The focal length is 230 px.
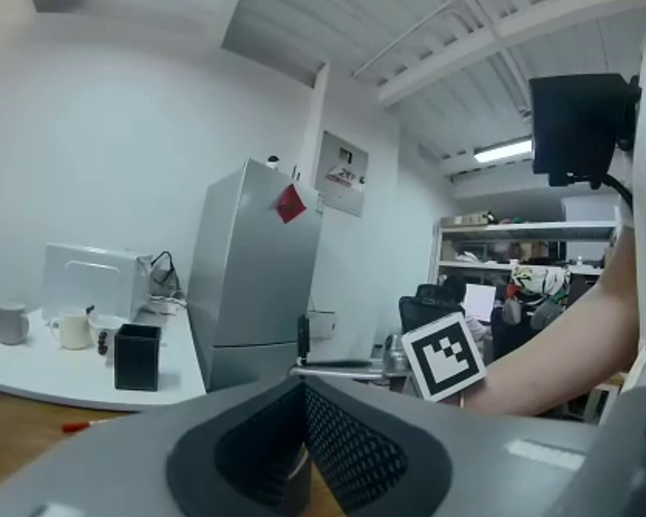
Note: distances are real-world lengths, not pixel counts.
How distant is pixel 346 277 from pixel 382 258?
432mm

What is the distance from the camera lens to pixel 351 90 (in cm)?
182.5

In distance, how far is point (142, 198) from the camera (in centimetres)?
119.6

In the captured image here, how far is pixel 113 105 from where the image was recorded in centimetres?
102.2

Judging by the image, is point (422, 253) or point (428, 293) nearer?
point (428, 293)

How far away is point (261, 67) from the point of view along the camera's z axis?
1.593 m

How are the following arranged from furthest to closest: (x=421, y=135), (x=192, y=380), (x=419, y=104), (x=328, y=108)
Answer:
(x=421, y=135) > (x=419, y=104) > (x=328, y=108) > (x=192, y=380)

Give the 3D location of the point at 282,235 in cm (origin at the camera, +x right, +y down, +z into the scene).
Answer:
(-19.3, -11.1, 108.8)

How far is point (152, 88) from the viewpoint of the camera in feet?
3.784

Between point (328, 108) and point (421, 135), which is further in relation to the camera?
point (421, 135)

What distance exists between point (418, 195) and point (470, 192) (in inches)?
42.80

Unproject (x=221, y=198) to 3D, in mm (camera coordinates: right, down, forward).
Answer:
(-494, -301, 1066)

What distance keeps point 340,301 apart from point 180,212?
4.341ft

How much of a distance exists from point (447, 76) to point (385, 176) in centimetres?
108.0

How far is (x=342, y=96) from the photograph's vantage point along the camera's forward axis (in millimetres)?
1764

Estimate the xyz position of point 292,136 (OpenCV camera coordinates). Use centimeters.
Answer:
(-23.2, -99.6, 176.6)

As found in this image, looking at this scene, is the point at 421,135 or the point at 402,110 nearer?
the point at 402,110

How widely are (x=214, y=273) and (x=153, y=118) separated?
1.212m

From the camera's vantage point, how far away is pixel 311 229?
1.219m

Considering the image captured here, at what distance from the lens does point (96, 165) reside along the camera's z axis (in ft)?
3.314

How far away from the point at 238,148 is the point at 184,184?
469mm

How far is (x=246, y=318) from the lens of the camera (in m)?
0.975

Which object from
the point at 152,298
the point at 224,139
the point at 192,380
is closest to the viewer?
the point at 192,380
